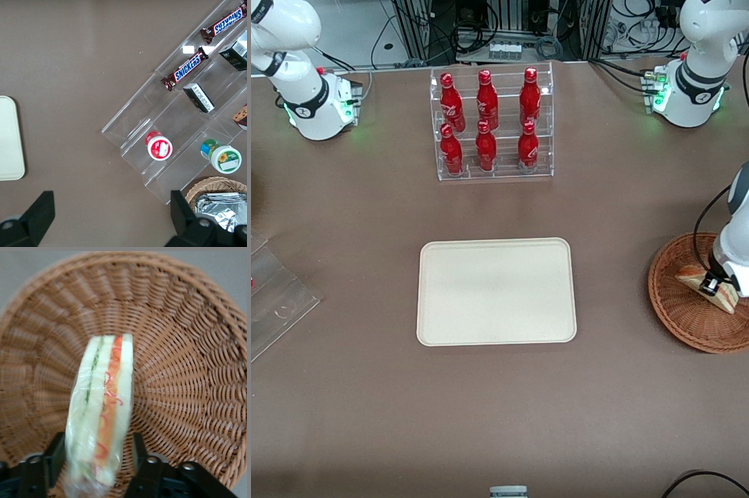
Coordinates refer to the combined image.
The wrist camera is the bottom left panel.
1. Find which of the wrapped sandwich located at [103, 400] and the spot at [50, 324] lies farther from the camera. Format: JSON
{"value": "spot at [50, 324]"}
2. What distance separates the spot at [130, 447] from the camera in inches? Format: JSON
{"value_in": 9.7}
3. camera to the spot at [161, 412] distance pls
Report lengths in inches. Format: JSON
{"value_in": 9.4}
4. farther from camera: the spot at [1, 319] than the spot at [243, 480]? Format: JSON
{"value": false}
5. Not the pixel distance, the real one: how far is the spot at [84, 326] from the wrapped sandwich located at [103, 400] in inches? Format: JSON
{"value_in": 4.7}
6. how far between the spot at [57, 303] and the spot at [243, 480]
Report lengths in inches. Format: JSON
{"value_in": 12.1}
